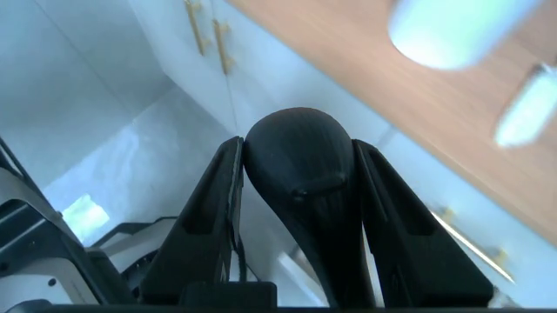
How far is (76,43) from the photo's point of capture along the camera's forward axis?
816 mm

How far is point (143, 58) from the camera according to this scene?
1.01 meters

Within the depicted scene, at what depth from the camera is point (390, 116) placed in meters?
0.38

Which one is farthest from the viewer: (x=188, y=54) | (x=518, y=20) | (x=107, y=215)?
(x=107, y=215)

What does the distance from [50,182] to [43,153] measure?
0.527 feet

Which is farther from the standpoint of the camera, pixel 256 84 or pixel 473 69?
pixel 256 84

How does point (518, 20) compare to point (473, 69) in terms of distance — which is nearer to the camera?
point (518, 20)

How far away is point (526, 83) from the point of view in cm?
40.0

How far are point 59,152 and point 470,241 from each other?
1.24 metres

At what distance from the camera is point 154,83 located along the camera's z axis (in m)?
1.13

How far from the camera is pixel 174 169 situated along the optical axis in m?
1.14

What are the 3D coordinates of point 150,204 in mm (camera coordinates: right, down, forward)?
(-488, 191, 1095)

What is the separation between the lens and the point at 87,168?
3.680 ft

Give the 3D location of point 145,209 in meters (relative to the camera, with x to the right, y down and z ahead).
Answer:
(-0.506, 0.207, 1.090)

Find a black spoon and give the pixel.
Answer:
(299, 165)

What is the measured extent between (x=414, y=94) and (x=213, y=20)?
0.37m

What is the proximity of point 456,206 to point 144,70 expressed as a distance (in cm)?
107.1

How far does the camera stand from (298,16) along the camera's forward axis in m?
0.45
